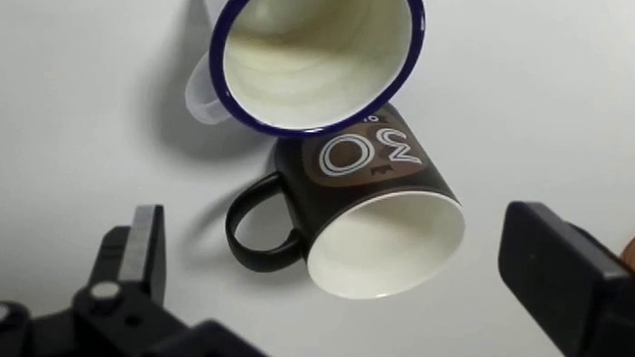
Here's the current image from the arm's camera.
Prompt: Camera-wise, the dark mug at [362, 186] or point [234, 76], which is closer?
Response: point [234, 76]

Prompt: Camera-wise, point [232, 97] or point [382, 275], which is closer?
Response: point [232, 97]

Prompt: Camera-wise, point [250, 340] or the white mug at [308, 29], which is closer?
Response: the white mug at [308, 29]

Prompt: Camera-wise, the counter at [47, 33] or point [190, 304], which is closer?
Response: the counter at [47, 33]

